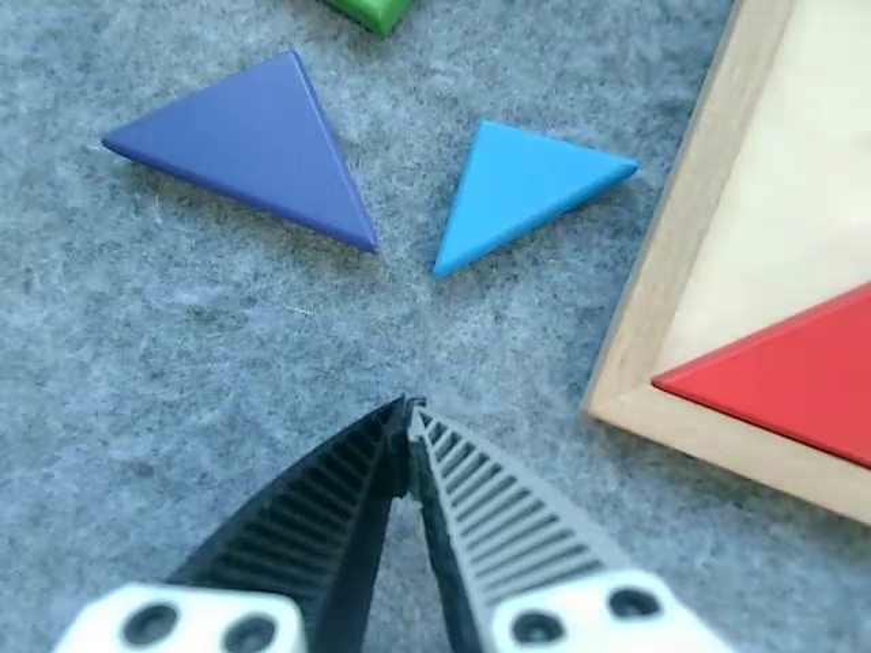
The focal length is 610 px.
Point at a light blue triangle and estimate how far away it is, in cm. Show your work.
Pixel: (511, 191)
Edge pixels: (484, 121), (538, 225)
Size in the image = √((538 − 484)² + (225 − 121)²) = 117 px
Physical size ≈ 2.4 cm
Depth = focal length × physical size / size in the image = 610 × 2.4 / 117 = 12.5 cm
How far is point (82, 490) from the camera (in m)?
0.14
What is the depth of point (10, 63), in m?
0.14
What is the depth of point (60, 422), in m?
0.14
